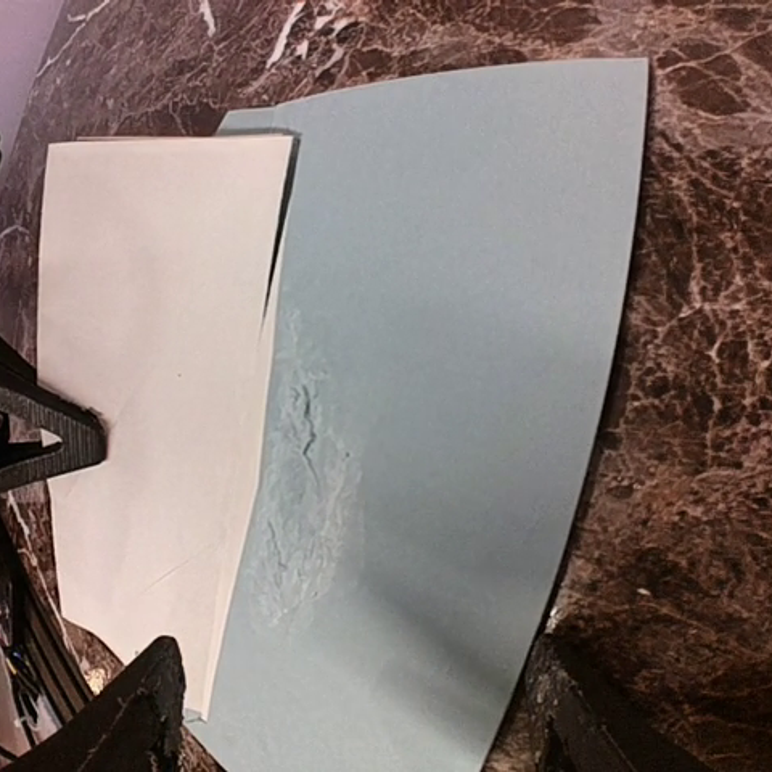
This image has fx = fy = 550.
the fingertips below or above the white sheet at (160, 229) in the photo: Below.
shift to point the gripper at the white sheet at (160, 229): Left by 6cm and up by 6cm.
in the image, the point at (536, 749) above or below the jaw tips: Below.
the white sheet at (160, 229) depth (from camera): 16cm.
